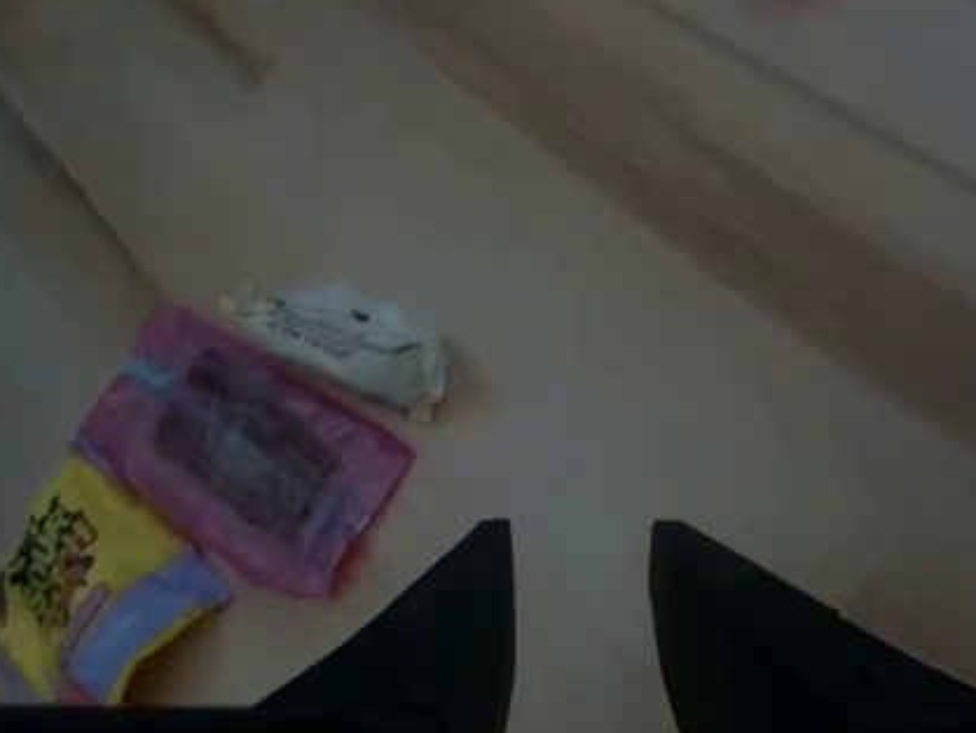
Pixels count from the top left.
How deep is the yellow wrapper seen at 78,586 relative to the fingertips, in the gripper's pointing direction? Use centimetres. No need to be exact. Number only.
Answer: 8
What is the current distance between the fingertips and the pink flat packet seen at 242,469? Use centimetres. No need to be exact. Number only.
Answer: 14
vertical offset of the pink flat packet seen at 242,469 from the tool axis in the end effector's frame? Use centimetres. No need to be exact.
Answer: 3 down
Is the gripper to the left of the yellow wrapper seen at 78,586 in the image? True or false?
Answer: False.
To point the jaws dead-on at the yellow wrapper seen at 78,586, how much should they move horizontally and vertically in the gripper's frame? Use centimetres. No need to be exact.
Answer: 13 left / 6 down
